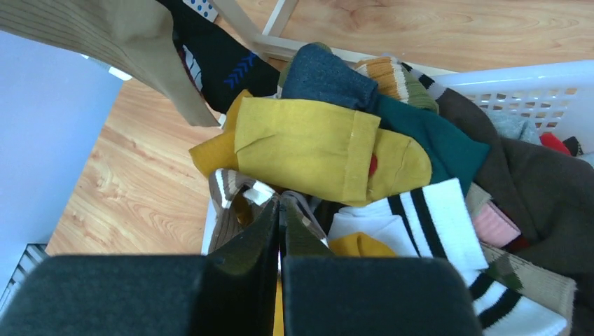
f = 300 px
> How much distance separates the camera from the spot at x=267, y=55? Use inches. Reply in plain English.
It's 17.2 inches away.
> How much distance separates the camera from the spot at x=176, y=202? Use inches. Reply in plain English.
It's 18.2 inches away.
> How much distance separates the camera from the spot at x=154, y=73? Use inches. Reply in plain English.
It's 10.7 inches away.
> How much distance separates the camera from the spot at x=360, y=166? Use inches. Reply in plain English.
It's 8.8 inches away.
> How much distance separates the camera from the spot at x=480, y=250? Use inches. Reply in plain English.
It's 8.5 inches away.
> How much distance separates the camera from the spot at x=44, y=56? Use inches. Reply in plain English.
It's 20.2 inches away.
